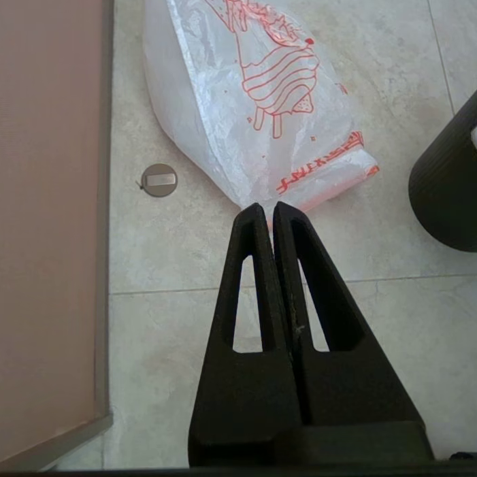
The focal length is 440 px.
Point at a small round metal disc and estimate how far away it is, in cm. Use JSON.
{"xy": [158, 176], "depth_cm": 72.9}
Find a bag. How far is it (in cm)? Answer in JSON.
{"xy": [246, 90], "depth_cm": 67.2}
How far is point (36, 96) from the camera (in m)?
0.479
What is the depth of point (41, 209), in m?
0.467
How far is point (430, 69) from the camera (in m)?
0.844
